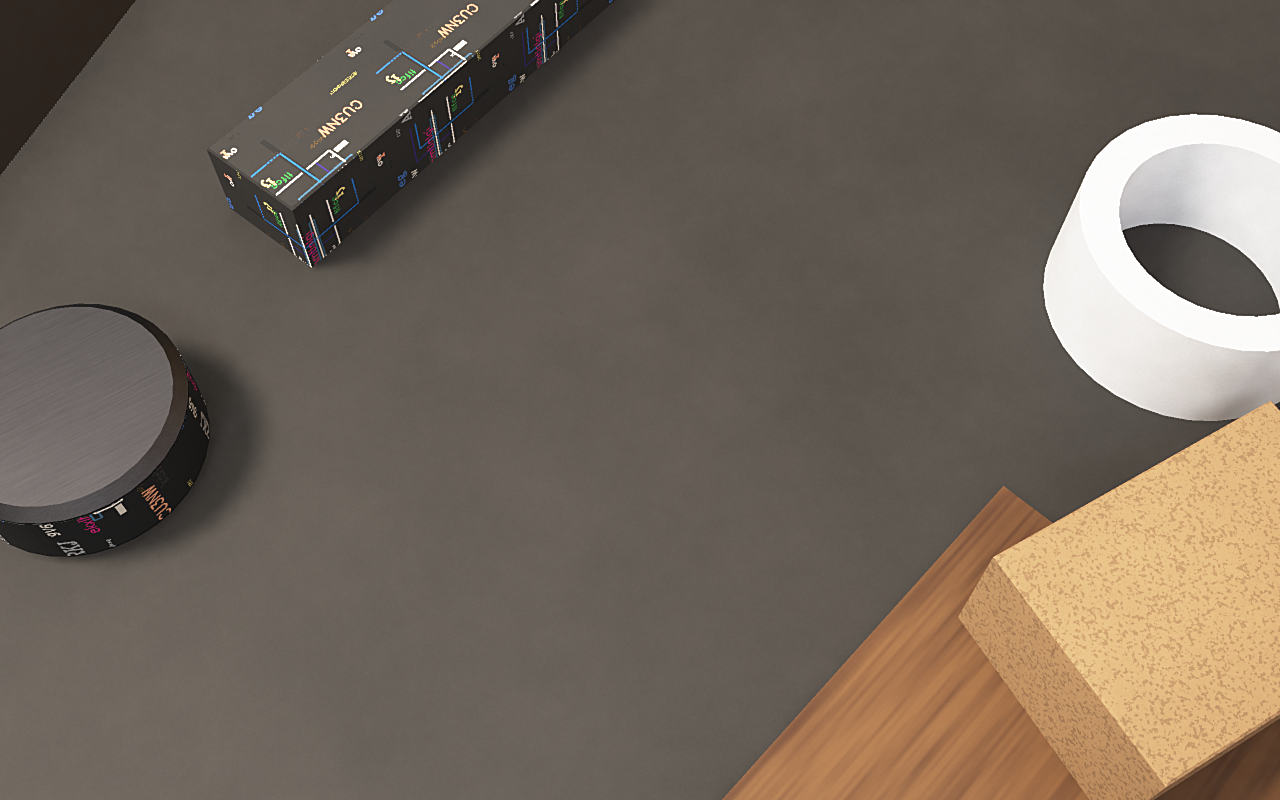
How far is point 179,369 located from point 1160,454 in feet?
1.135

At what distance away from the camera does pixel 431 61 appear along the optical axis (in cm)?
52.7

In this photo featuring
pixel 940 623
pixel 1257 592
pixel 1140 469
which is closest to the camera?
pixel 1257 592

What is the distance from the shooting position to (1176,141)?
1.626 ft

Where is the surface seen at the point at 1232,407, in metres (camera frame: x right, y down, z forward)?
(0.212, 0.003, 0.485)

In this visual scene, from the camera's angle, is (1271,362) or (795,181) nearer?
(1271,362)

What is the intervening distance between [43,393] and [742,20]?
324mm

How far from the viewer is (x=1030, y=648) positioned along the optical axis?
412 millimetres

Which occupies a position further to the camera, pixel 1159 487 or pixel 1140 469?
pixel 1140 469

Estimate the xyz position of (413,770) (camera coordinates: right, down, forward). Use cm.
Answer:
(-7.1, 11.7, 42.7)

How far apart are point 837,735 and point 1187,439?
17.3cm

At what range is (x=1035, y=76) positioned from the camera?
0.576 meters

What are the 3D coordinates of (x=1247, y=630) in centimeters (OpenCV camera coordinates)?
(17.7, 6.7, 39.5)

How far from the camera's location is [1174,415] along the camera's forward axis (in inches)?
19.37

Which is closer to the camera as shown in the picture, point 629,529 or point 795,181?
point 629,529

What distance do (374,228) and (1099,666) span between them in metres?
0.312

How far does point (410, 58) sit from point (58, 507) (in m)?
0.215

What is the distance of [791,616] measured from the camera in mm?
454

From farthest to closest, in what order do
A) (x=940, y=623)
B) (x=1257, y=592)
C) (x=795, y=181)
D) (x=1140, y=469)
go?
1. (x=795, y=181)
2. (x=1140, y=469)
3. (x=940, y=623)
4. (x=1257, y=592)

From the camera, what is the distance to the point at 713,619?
1.487ft

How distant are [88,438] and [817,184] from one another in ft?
0.950

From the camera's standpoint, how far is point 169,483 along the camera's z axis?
457mm

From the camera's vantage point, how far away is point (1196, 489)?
41.8 centimetres
